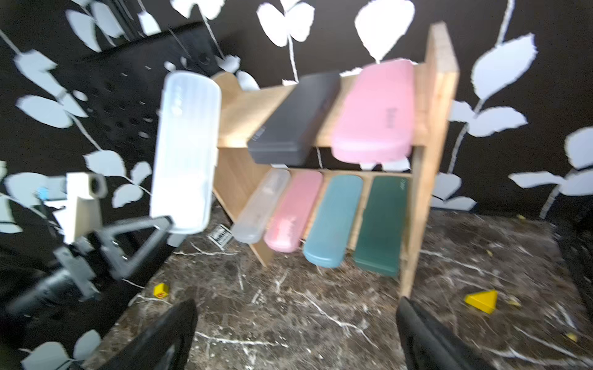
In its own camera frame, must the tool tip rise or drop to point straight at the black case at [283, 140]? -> Up, in the image.
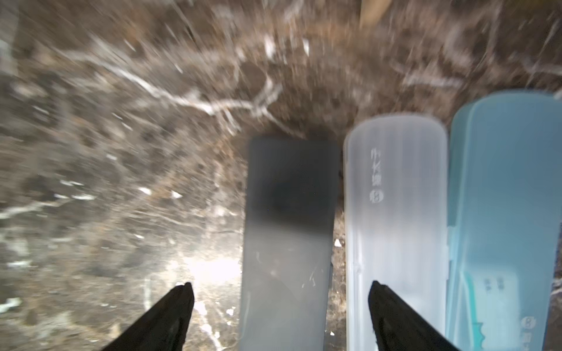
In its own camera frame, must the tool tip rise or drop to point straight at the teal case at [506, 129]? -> Up, in the image.
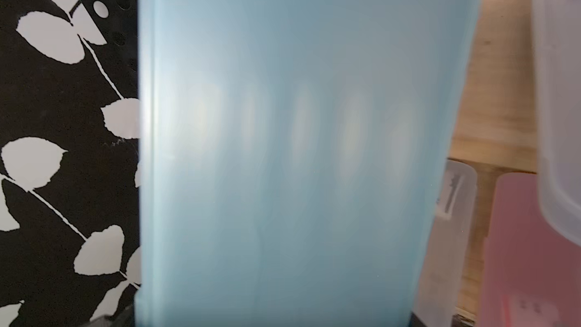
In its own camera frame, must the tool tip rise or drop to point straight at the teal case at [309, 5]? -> Up, in the image.
